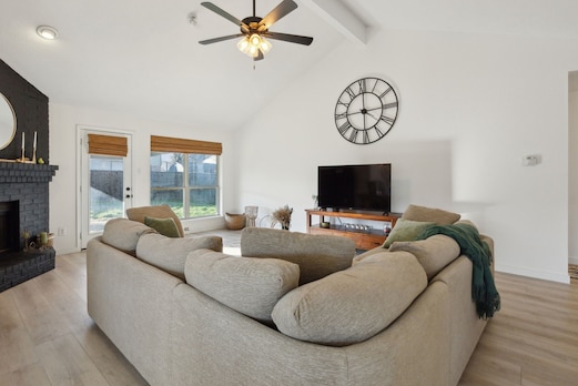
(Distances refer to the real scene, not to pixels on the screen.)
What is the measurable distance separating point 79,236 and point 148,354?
3.77m

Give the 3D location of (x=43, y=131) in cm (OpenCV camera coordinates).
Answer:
(-342, -86, 392)

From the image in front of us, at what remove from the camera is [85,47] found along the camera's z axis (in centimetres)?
338

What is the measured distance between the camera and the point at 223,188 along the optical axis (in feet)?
21.6

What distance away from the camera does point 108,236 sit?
218cm

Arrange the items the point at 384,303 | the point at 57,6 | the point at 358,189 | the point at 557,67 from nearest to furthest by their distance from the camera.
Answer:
the point at 384,303, the point at 57,6, the point at 557,67, the point at 358,189

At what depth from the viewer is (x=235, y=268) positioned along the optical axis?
3.91 ft

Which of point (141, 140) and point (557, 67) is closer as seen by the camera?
point (557, 67)

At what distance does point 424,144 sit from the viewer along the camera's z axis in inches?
165

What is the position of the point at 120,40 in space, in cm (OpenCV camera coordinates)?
(-205, -185, 342)

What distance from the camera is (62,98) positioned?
407cm

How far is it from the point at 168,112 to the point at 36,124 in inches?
76.5

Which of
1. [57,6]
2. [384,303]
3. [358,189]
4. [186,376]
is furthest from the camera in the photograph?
[358,189]

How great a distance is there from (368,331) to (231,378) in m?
0.53

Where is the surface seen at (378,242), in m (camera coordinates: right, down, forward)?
(1.22, 0.67, 4.16)

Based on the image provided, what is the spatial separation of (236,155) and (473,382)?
576cm

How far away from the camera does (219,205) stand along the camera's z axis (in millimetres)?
6616

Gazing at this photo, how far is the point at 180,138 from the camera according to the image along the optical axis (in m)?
5.73

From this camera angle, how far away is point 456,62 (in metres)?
3.89

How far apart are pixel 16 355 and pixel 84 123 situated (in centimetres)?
361

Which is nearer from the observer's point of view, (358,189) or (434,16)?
(434,16)

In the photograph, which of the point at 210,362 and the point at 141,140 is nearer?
the point at 210,362

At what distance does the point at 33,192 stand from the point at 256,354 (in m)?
4.25
